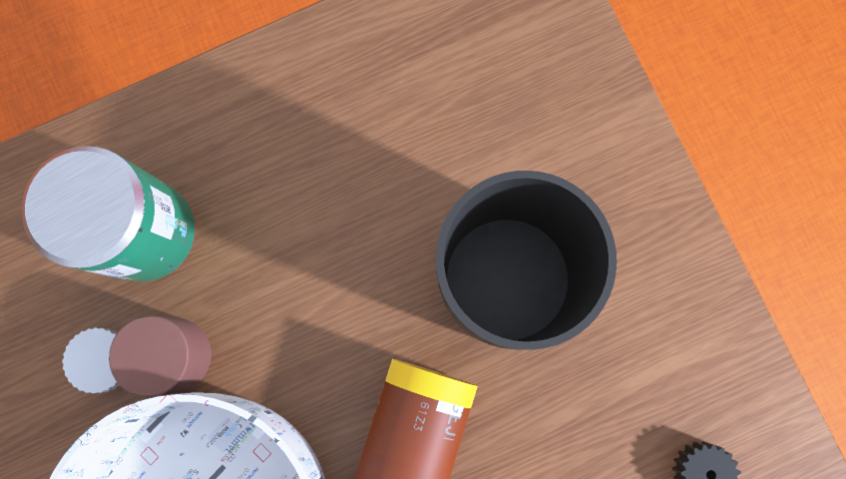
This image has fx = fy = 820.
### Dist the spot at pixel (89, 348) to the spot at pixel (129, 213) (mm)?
140mm

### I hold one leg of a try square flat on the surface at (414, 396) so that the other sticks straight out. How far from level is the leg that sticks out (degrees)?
75°

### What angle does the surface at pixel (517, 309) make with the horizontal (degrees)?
0°

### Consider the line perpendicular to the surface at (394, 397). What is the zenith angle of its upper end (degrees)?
42°

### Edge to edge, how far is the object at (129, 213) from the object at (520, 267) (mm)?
177mm

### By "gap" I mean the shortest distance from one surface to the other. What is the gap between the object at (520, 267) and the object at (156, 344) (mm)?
167mm

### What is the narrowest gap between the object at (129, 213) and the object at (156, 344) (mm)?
30mm

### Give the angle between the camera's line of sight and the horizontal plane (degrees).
82°

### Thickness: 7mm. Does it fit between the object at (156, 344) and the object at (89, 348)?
no

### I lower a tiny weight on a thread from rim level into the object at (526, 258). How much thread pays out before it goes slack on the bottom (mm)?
132mm

